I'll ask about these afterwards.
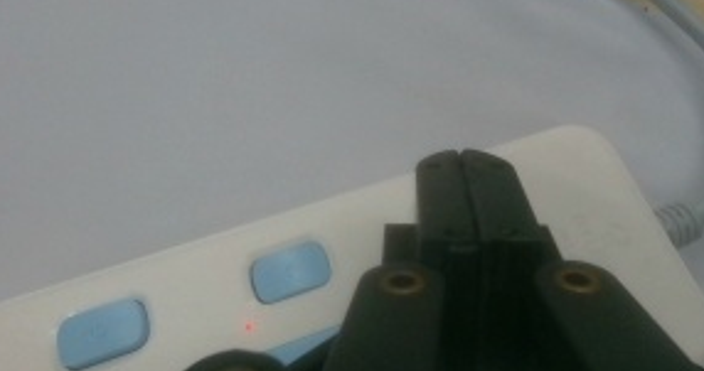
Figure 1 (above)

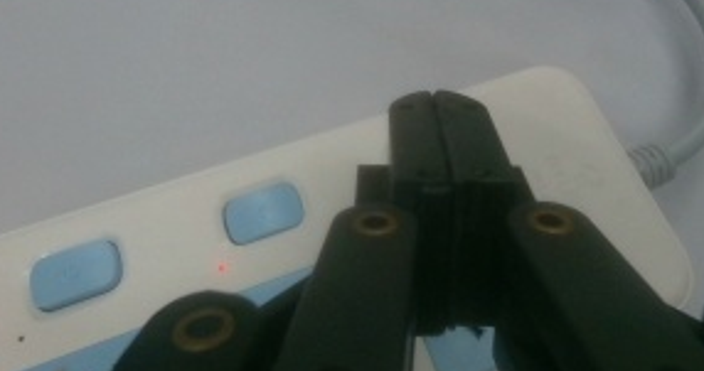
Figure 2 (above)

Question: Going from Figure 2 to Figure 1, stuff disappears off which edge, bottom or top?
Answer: Bottom.

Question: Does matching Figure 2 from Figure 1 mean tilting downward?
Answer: Yes.

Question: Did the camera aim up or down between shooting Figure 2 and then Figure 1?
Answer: Up.

